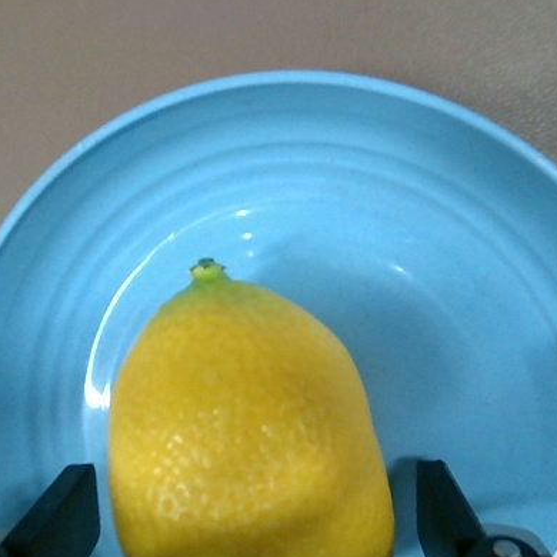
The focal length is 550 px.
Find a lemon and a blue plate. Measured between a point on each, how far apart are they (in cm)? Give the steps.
Lemon: pixel (252, 487), depth ≈ 10.0 cm
Blue plate: pixel (512, 334), depth ≈ 14.0 cm
Difference in the image plane ≈ 6.7 cm
Depth difference = 14.0 − 10.0 = 4.0 cm
Straight-line distance = √(difference in the image plane² + depth difference²) = √(6.7² + 4.0²) = 7.8 cm
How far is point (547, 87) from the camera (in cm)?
14.6
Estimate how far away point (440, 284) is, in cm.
14.4
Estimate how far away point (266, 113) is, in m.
0.14
